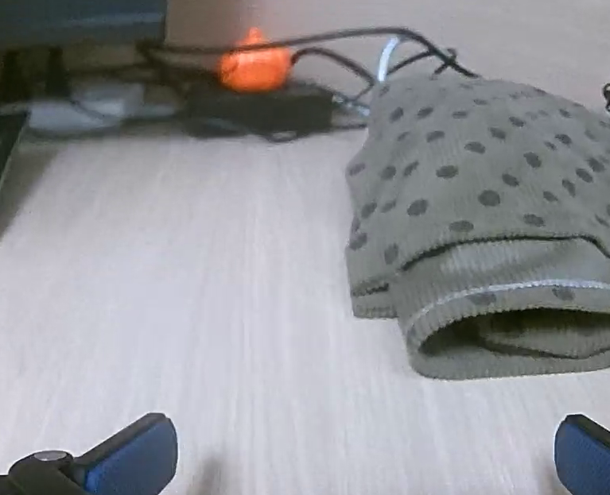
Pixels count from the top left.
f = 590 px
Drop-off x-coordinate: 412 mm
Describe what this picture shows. A folded piece of fabric lies on a pale tabletop, with cables and a small bright object near the back and two gripper tips at the bottom edge.
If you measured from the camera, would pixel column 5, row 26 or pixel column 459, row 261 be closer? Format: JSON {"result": "pixel column 459, row 261"}
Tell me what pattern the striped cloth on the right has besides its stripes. The cloth isn't striped; it has dark polka dots on a grey-green background.
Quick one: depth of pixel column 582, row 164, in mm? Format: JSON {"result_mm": 286}
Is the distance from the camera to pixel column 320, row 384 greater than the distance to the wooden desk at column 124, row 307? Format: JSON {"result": false}
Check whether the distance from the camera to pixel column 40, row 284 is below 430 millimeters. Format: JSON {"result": true}
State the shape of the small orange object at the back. It is rounded, with a small knob on top.
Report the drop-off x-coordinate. 412 mm
